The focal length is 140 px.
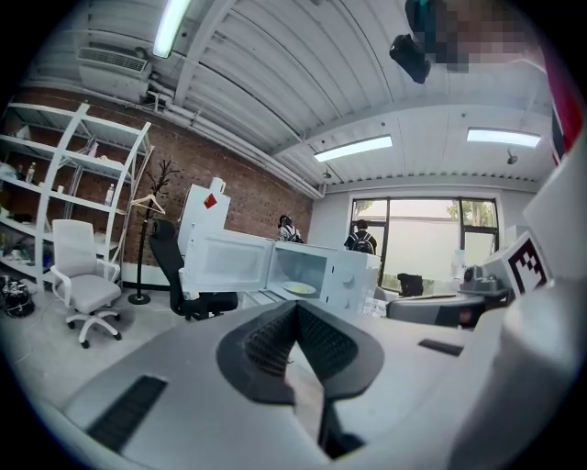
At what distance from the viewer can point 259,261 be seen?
22.35 inches

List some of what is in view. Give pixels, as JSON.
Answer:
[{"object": "window", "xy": [418, 242]}]

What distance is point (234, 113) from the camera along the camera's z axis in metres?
1.496

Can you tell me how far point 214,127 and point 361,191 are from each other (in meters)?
3.027

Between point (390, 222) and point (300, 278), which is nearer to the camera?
point (300, 278)

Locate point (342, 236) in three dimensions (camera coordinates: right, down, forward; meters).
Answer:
(1.052, 0.061, 3.041)

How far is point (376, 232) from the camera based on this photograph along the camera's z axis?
9.324 feet

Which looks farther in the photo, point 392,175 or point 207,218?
point 392,175

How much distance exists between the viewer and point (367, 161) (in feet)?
7.080

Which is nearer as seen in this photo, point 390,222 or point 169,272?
point 169,272

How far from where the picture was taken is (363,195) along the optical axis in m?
2.927

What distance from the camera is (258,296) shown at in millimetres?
546

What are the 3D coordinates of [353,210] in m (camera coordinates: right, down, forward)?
(1.367, -0.548, 3.133)

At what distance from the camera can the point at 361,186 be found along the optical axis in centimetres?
278.0

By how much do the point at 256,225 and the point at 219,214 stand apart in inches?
39.01

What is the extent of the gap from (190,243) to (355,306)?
1.712 ft

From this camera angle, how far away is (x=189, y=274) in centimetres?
37.1

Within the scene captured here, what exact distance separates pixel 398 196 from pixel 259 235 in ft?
10.006
